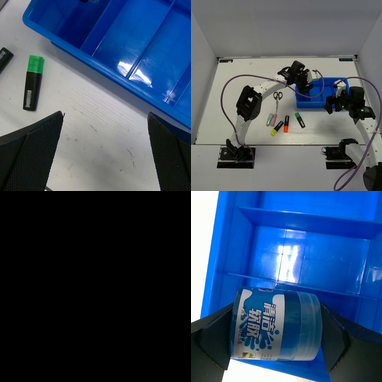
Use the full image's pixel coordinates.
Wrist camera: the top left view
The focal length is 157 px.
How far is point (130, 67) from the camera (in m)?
0.288
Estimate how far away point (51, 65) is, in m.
0.303
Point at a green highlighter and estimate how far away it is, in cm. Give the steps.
Location: (33, 83)
Edge pixels: (29, 110), (36, 56)
Apparent size = √((36 − 29)² + (110 − 56)²) = 54 px
True size ≈ 10.5 cm
Depth = focal length × true size ÷ apparent size = 157 × 10.5 ÷ 54 = 30.5 cm
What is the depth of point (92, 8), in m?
0.297
